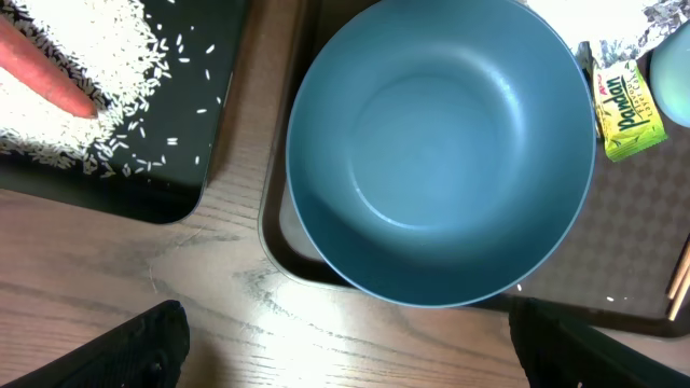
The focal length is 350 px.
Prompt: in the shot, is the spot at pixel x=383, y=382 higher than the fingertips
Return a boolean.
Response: False.

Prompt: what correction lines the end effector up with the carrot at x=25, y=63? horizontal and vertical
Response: The move is 19.2 centimeters left and 5.2 centimeters up.

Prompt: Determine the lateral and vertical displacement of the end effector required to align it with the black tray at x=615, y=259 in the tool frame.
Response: Aligning the claw with the black tray at x=615, y=259 in the end effector's frame takes 23.3 centimeters right and 11.1 centimeters down.

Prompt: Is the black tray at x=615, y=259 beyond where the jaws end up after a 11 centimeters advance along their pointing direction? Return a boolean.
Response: True

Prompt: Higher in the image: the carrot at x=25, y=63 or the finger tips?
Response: In the image, the carrot at x=25, y=63 appears higher than the finger tips.

